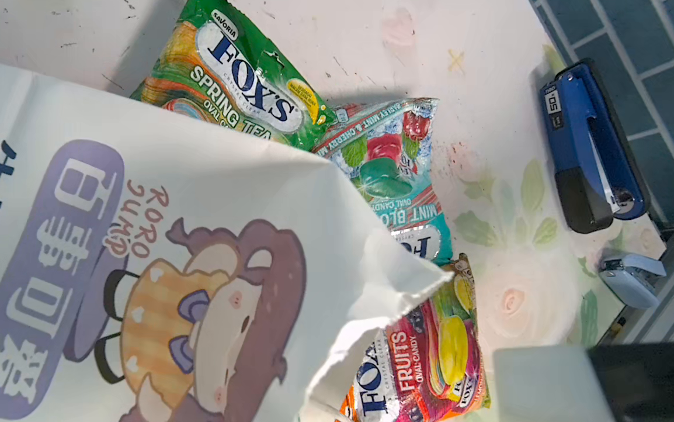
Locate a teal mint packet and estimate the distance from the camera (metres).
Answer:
(389, 166), 0.337 metres

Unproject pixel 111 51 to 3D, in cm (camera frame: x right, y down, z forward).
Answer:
(-16.7, -11.1, 28.0)

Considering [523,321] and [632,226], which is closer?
[523,321]

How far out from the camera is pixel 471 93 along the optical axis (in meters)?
0.463

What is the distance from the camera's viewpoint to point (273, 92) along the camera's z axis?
302 mm

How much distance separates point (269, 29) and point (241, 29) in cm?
6.1

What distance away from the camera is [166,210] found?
5.17 inches

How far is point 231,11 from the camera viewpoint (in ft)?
0.963

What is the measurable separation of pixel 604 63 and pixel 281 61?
0.408 metres

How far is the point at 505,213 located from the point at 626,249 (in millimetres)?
167

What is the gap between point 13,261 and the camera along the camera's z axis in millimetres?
115

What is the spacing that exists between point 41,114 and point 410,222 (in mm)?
271

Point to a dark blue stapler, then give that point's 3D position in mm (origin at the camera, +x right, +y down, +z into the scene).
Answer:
[589, 147], at (238, -52, 480)

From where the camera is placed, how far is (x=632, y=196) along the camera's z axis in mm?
485

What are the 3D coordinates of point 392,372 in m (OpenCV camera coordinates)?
(0.041, 0.118, 0.311)

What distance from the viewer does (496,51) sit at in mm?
486

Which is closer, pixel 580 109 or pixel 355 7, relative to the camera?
pixel 355 7

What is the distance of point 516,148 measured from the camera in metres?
0.483

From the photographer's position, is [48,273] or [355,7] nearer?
[48,273]

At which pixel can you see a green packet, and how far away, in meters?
[237, 74], 0.287 meters

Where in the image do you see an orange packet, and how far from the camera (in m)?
[418, 366], 0.318 m
